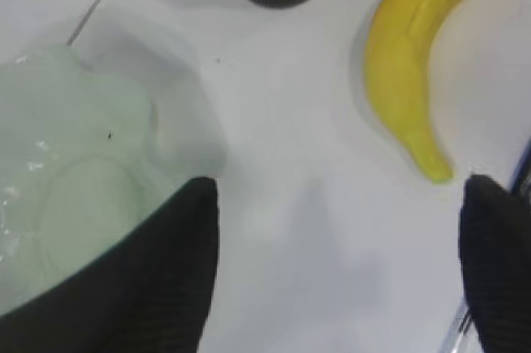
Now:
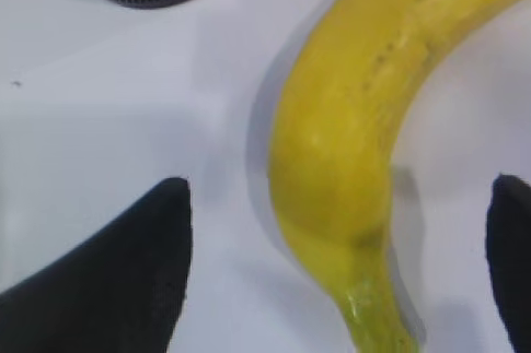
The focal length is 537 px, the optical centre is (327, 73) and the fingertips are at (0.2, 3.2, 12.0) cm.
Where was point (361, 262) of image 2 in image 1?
[414, 120]
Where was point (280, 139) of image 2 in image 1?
[367, 63]
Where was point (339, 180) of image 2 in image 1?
[399, 79]
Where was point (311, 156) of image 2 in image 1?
[383, 70]
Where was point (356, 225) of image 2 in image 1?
[410, 102]
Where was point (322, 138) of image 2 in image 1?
[388, 59]
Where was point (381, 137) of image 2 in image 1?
[418, 56]
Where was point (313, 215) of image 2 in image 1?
[388, 98]
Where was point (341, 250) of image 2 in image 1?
[403, 115]
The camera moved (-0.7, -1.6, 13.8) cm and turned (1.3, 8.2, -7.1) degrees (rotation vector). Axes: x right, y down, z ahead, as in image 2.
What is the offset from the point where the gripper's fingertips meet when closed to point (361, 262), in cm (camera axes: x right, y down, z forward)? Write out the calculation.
In image 1: (414, 120)
Lens distortion: small
With the camera's turn undone = (414, 120) rotated by (-1.3, -8.2, 7.1) degrees = (330, 137)
Shift in y = 137 − 262 = -125 px
Pixels from centre = 137 − 73 = 64 px
Depth = (focal length × move down − pixels from centre × move ahead) / shift = (537 × (-1.6) − 64 × 13.8) / (-125) = (-859.2 − 883.2) / (-125) = -1742.4 / (-125) = 13.9 cm
Right of the camera = (x − centre x) × depth / focal length = (361 − 327) × 13.9 / 537 = 0.9 cm
Down from the camera = (y − centre y) × depth / focal length = (262 − 73) × 13.9 / 537 = 4.9 cm
From the fingertips = (right, down, depth) − fingertips = (0.9, 4.9, 13.9) − (0.2, 3.2, 12.0) = (0.7, 1.7, 1.9) cm
Between the fingers? no
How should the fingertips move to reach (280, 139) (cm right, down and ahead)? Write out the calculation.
In image 1: (367, 63)
Lens distortion: small
With the camera's turn undone = (367, 63) rotated by (-1.3, -8.2, 7.1) degrees = (290, 75)
Shift in y = 75 − 139 = -64 px
Pixels from centre = 75 − 73 = 2 px
Depth = (focal length × move down − pixels from centre × move ahead) / shift = (537 × (-1.6) − 2 × 13.8) / (-64) = (-859.2 − 27.6) / (-64) = -886.8 / (-64) = 13.9 cm
Right of the camera = (x − centre x) × depth / focal length = (280 − 327) × 13.9 / 537 = -1.2 cm
Down from the camera = (y − centre y) × depth / focal length = (139 − 73) × 13.9 / 537 = 1.7 cm
From the fingertips = (right, down, depth) − fingertips = (-1.2, 1.7, 13.9) − (0.2, 3.2, 12.0) = (-1.4, -1.5, 1.9) cm
Between the fingers? no
